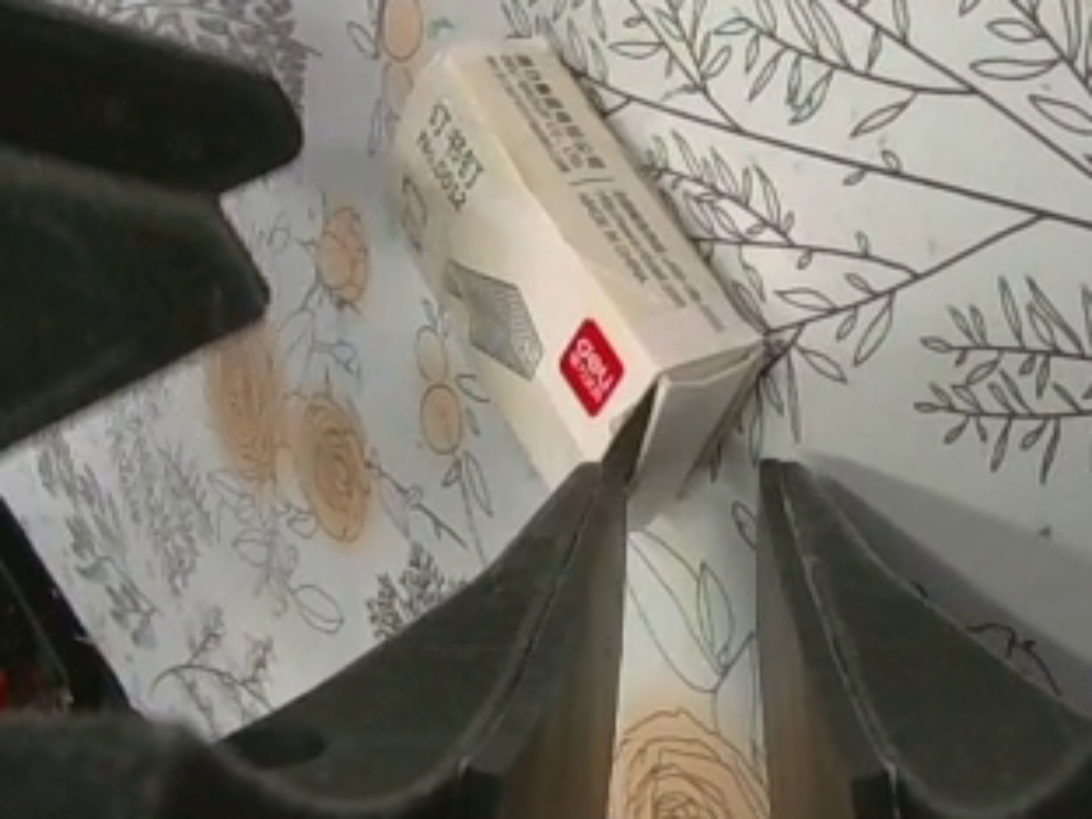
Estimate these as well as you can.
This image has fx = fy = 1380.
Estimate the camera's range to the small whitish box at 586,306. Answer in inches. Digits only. 6.0
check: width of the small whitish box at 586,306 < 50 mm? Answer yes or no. Yes.
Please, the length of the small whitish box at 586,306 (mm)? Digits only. 59
